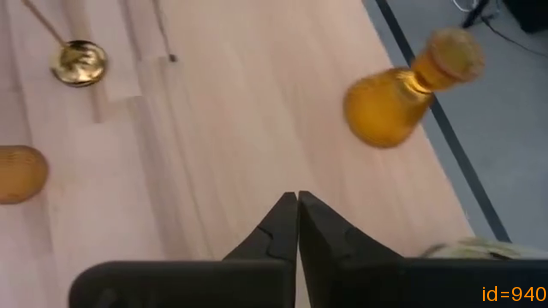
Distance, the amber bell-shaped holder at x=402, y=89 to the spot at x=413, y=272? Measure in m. 0.199
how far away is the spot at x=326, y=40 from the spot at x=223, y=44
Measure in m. 0.098
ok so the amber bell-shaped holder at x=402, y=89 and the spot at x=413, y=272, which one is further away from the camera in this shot amber bell-shaped holder at x=402, y=89
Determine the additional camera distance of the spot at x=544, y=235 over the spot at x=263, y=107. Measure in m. 1.134
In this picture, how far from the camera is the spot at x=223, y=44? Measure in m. 0.247
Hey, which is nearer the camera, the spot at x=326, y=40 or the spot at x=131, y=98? spot at x=326, y=40
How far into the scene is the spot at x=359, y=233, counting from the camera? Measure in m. 0.071
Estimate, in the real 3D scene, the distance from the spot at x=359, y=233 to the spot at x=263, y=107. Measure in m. 0.181
